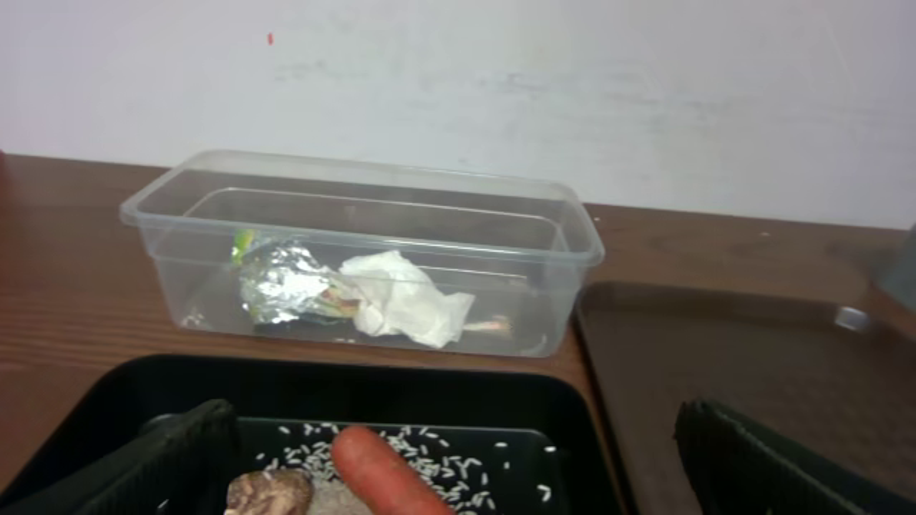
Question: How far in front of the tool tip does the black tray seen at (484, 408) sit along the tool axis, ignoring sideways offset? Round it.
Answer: Estimated 15 centimetres.

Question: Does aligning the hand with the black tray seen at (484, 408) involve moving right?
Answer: Yes.

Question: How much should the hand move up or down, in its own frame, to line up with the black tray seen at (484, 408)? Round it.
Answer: Shift 14 centimetres down.

